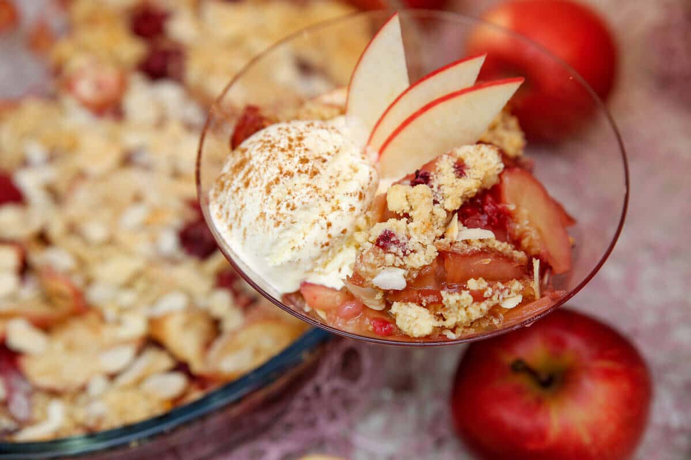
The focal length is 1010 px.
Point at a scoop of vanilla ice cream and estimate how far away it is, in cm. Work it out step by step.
Pixel: (295, 202)
Endpoints: (272, 284), (318, 121)
Apparent span = √((318 − 272)² + (284 − 121)²) = 169 px
Actual span ≈ 4.4 cm
Depth = focal length × actual span / apparent span = 1010 × 4.4 / 169 = 26.3 cm
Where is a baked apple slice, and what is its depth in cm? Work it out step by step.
Pixel: (536, 218)
Endpoints: (508, 169), (566, 271)
Apparent span = √((566 − 508)² + (271 − 169)²) = 117 px
Actual span ≈ 3.0 cm
Depth = focal length × actual span / apparent span = 1010 × 3.0 / 117 = 25.9 cm
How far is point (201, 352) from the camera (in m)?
0.32
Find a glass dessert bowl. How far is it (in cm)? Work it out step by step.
Pixel: (404, 186)
Endpoints: (200, 145), (618, 231)
Apparent span = √((618 − 200)² + (231 − 145)²) = 427 px
Actual span ≈ 10.9 cm
Depth = focal length × actual span / apparent span = 1010 × 10.9 / 427 = 25.8 cm
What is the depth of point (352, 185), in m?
0.25
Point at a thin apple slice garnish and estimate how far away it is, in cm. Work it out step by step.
Pixel: (443, 126)
Endpoints: (379, 166), (521, 78)
Apparent span = √((521 − 379)² + (166 − 78)²) = 167 px
Actual span ≈ 4.3 cm
Depth = focal length × actual span / apparent span = 1010 × 4.3 / 167 = 26.0 cm
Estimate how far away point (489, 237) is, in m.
0.25
